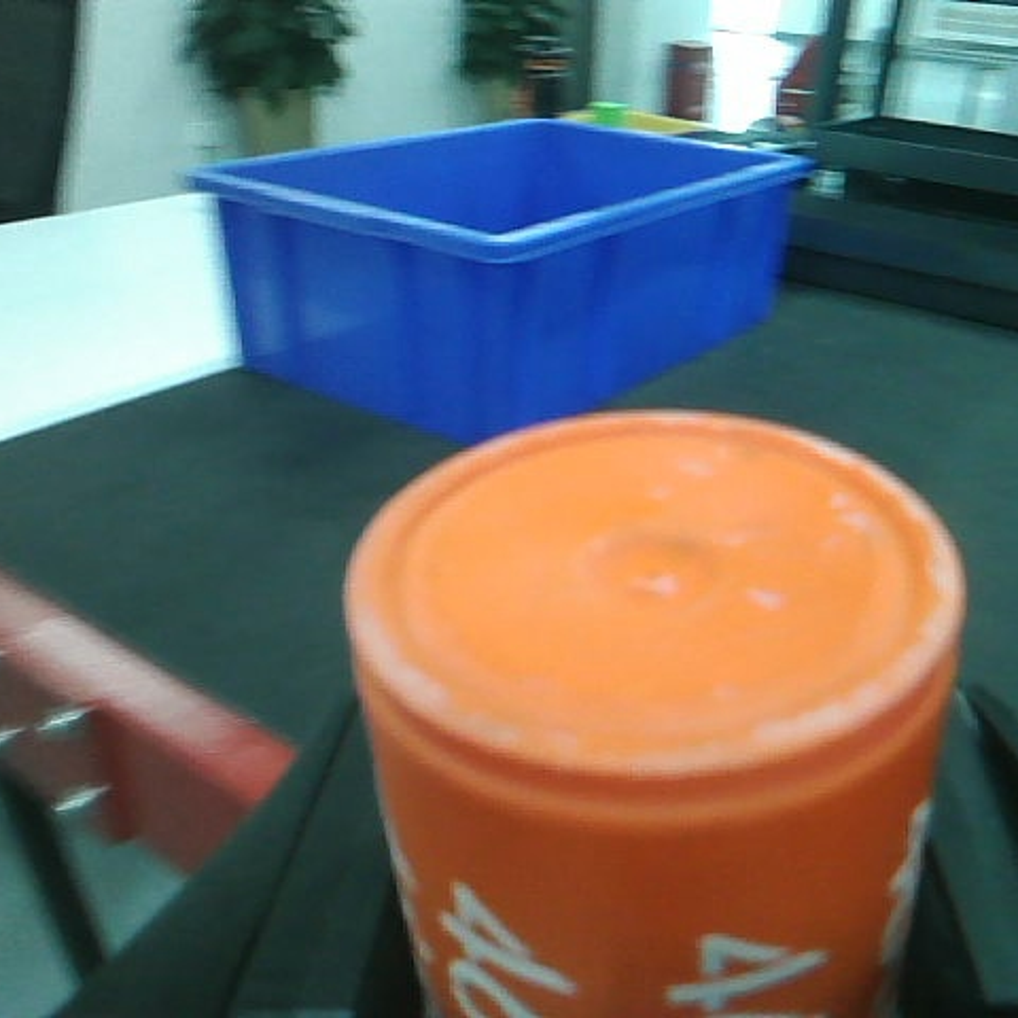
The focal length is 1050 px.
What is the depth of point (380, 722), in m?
0.076
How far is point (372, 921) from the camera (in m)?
0.095
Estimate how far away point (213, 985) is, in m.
0.076
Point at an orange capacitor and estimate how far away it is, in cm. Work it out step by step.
Position in the image: (656, 700)
Endpoints: (365, 713), (946, 713)
Apparent size = 946 − 365 = 581 px
True size ≈ 4.3 cm
Distance from the camera = focal length × true size ÷ apparent size = 1050 × 4.3 ÷ 581 = 7.8 cm
